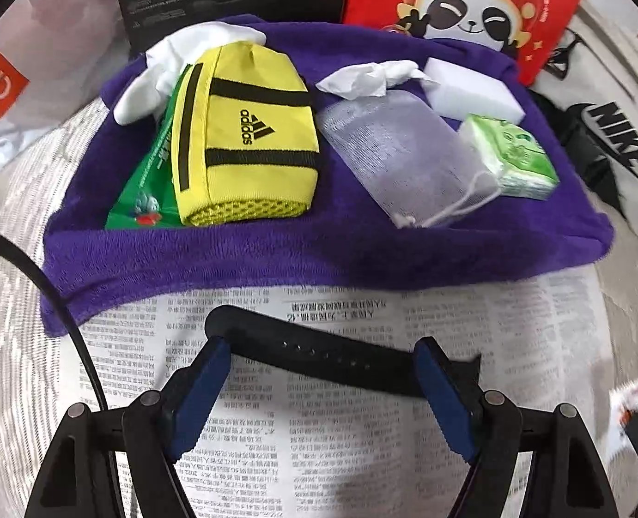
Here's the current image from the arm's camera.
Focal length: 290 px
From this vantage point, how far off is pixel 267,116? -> ~138mm
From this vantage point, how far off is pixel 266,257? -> ~106mm
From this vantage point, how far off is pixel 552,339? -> ~129mm
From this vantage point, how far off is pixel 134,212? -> ~112mm
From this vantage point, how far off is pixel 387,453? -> ~103mm
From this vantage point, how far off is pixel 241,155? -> ~120mm
